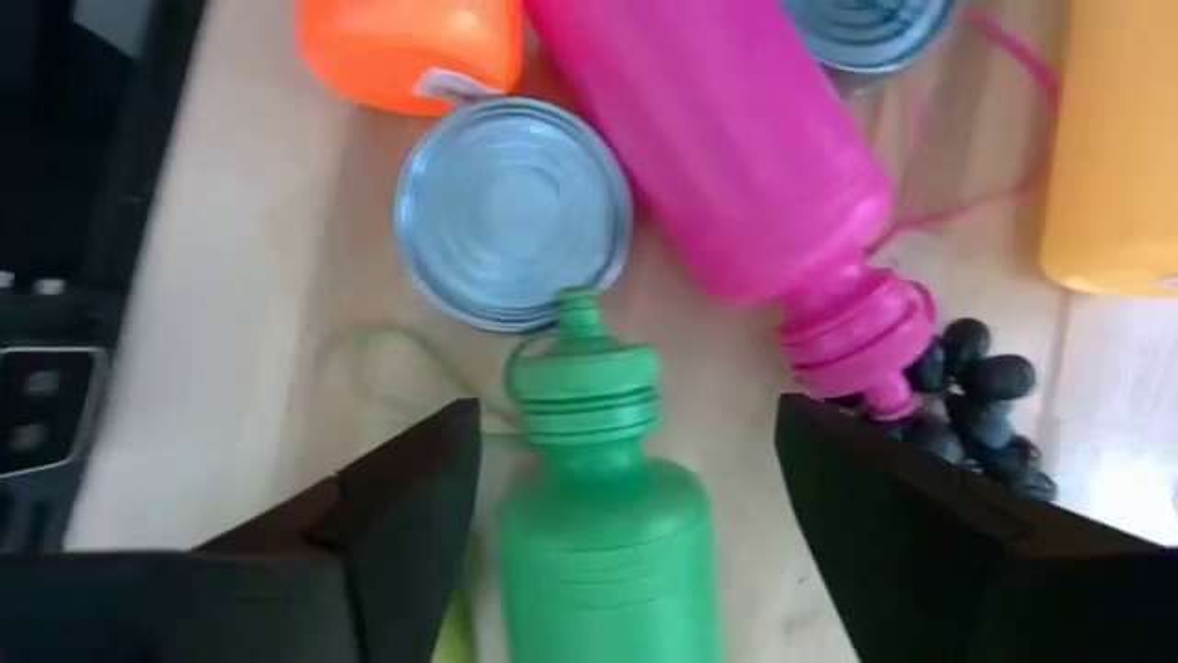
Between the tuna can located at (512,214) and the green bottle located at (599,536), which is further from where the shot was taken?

the tuna can

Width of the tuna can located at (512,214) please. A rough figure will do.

3 in

